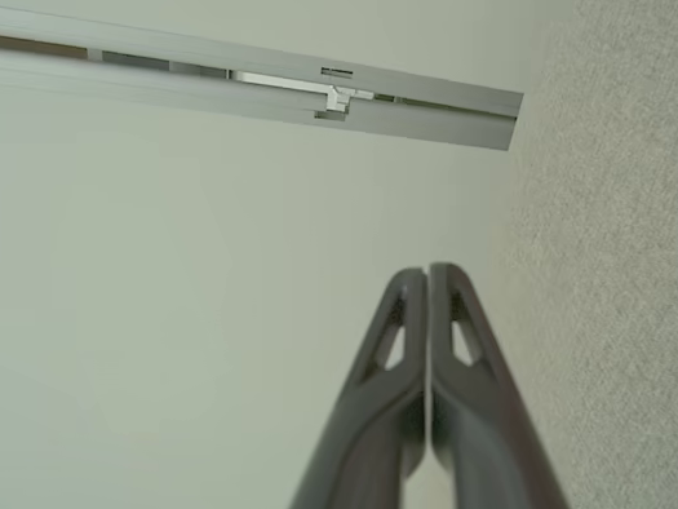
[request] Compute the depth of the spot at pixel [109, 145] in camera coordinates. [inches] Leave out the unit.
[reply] 30.3
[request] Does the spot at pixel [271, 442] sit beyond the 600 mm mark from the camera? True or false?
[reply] true
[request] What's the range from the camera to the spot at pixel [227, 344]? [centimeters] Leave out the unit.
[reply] 93.7
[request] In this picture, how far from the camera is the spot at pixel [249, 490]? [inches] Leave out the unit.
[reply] 44.0
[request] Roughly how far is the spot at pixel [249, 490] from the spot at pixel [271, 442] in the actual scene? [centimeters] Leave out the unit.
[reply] 12.7
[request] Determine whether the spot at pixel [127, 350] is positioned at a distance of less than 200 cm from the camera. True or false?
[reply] true
